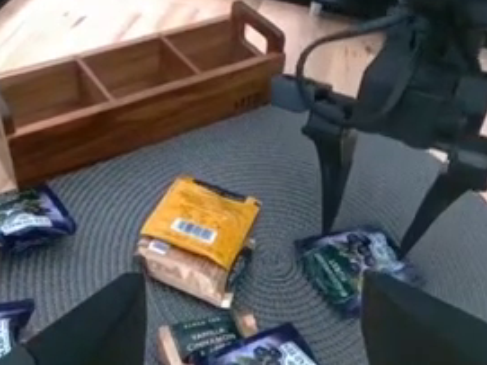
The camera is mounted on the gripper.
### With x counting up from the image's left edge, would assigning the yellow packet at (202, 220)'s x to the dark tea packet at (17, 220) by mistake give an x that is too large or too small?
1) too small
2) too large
2)

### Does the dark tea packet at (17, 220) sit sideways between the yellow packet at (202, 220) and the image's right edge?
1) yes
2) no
2)

